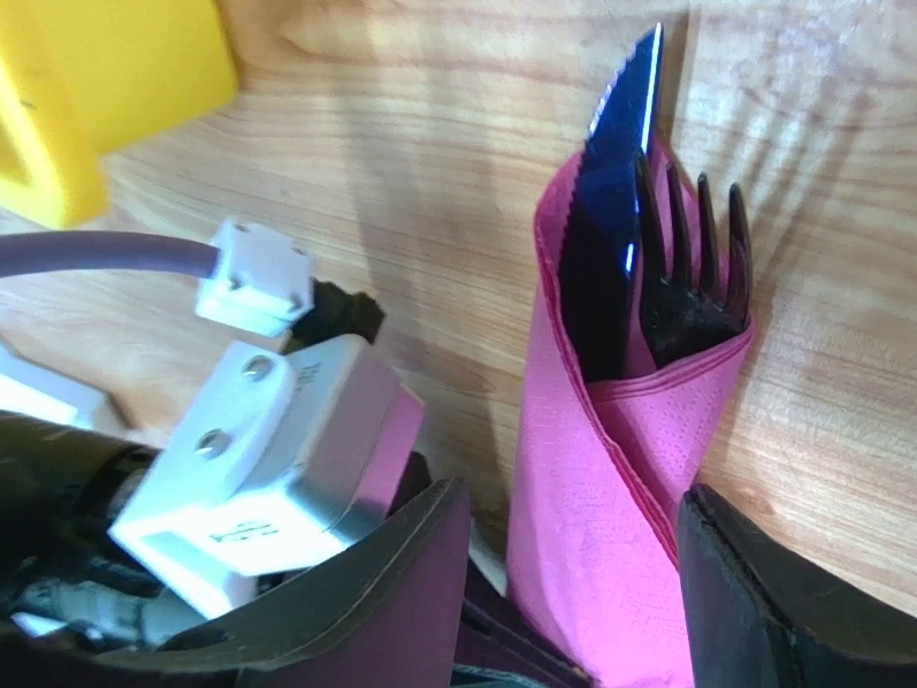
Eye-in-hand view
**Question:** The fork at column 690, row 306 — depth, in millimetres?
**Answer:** about 154 millimetres

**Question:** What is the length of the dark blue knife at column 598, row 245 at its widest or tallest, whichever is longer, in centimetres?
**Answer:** about 6.8 centimetres

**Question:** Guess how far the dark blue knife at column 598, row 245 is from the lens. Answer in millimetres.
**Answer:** about 158 millimetres

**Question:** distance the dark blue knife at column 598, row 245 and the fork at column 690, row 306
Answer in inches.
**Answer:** about 0.9 inches

